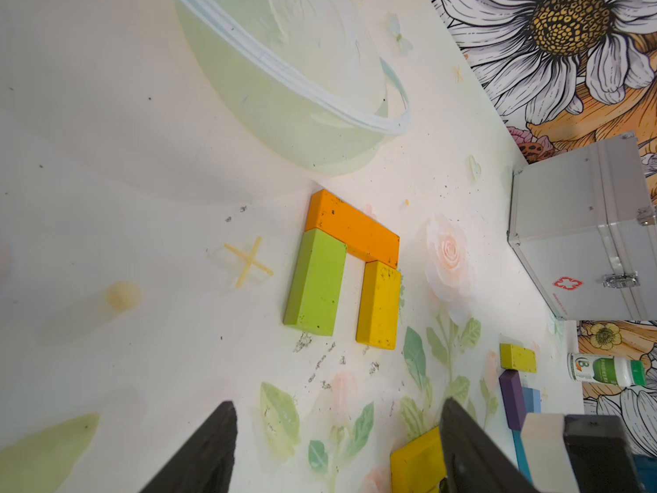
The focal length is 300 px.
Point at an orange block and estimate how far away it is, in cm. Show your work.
Location: (370, 242)
Edges: (347, 246), (363, 213)
Apparent size = sqrt((363 - 347)^2 + (246 - 213)^2) = 37 px
Real size: about 2.9 cm
Distance = focal length * real size / apparent size = 300 * 2.9 / 37 = 23.5 cm
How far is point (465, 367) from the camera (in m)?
0.323
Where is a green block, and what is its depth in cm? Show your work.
Location: (317, 278)
Edges: (307, 331), (328, 234)
Apparent size = sqrt((328 - 307)^2 + (331 - 234)^2) = 99 px
Real size: about 6.1 cm
Distance = focal length * real size / apparent size = 300 * 6.1 / 99 = 18.5 cm
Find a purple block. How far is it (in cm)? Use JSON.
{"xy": [511, 381], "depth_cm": 36.5}
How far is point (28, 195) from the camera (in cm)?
11.7
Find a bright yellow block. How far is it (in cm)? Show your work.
Location: (382, 278)
Edges: (375, 346), (385, 264)
Apparent size = sqrt((385 - 375)^2 + (346 - 264)^2) = 83 px
Real size: about 5.9 cm
Distance = focal length * real size / apparent size = 300 * 5.9 / 83 = 21.3 cm
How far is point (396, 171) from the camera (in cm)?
29.1
